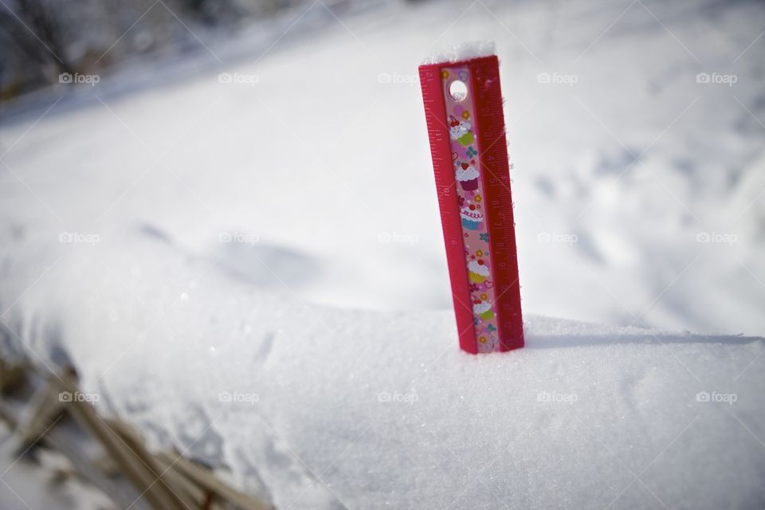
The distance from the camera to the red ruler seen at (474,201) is 0.21 metres.
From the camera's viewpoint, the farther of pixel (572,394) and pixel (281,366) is pixel (281,366).
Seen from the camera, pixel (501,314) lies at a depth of 0.23 metres.
